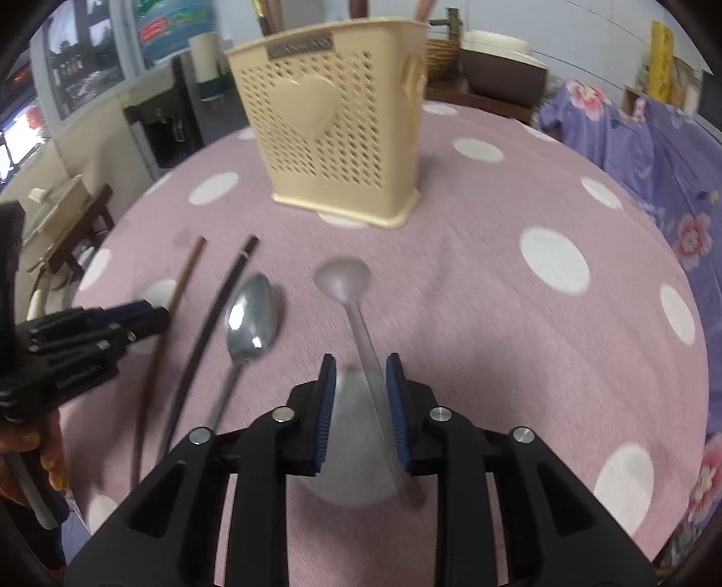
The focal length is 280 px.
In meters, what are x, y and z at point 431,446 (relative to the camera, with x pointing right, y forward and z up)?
(0.020, 0.067, -0.043)

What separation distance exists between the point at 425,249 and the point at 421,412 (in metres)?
0.140

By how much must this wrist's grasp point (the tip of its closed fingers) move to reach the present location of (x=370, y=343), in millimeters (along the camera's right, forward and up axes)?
(5, 27, 7)

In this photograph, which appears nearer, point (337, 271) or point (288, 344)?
point (288, 344)

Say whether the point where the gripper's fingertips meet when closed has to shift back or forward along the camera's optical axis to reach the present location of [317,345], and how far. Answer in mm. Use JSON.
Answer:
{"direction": "forward", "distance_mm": 29}

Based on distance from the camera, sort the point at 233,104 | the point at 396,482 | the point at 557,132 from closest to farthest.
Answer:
1. the point at 396,482
2. the point at 557,132
3. the point at 233,104

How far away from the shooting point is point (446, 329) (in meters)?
0.157

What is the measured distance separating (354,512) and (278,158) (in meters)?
0.255

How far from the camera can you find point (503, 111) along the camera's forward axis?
525 millimetres

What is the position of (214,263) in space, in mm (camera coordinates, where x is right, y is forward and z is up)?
(-123, 211, 24)

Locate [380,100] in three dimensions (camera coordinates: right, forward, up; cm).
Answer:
(1.2, 13.5, 11.2)

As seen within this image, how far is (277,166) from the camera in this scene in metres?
0.220

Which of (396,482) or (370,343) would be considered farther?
(370,343)

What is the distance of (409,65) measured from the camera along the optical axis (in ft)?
0.415

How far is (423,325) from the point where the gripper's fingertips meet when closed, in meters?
0.050

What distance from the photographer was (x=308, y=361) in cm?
15.2

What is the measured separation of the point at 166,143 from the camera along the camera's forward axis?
74.6cm

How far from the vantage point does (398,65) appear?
4.60 inches

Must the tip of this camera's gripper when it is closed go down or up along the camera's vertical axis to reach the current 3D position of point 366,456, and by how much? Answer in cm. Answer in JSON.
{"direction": "down", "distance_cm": 4.4}

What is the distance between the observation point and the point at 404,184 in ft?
0.669

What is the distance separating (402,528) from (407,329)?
11.1 cm

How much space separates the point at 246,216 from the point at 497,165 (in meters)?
0.288

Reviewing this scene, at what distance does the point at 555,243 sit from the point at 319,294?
20.1cm

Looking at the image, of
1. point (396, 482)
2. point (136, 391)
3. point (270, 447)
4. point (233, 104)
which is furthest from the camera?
point (233, 104)

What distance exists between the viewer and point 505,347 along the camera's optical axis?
146 mm

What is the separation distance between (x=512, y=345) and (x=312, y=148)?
19.3cm

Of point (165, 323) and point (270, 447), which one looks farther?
point (165, 323)
